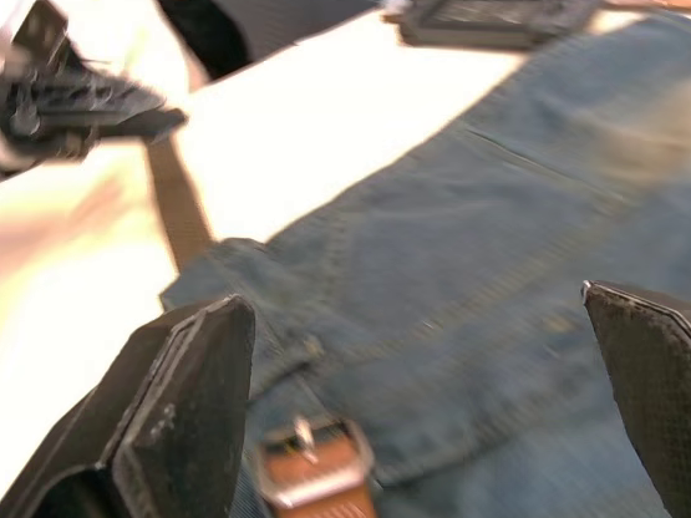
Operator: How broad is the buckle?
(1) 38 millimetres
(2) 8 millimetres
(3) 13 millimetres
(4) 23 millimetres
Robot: 1
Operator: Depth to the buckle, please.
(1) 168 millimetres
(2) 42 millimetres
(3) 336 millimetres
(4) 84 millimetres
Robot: 1
